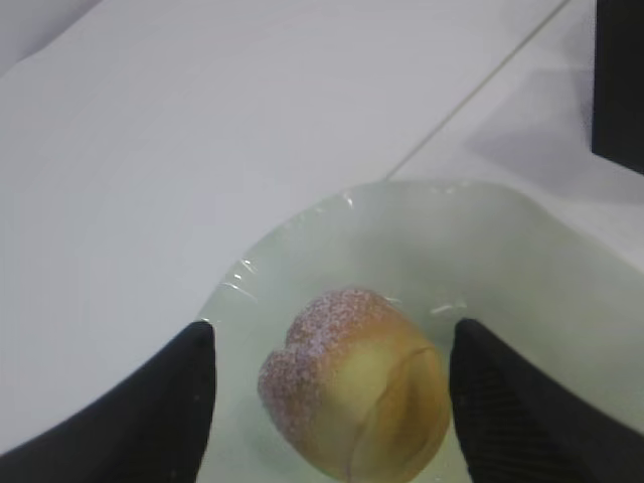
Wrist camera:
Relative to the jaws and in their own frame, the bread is 0.5 cm to the right, 1.5 cm down and 0.8 cm back.
